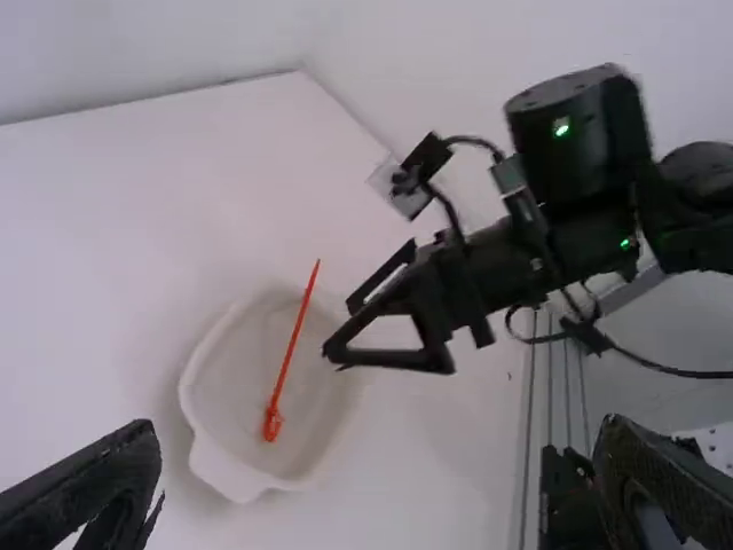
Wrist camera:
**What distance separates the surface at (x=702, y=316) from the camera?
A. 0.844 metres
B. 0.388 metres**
A.

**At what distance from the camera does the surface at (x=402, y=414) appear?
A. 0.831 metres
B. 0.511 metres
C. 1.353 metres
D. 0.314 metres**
B.

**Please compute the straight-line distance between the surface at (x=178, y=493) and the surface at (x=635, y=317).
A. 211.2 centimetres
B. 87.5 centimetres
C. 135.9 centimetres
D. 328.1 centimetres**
B.

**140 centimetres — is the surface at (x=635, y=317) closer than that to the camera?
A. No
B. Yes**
B.

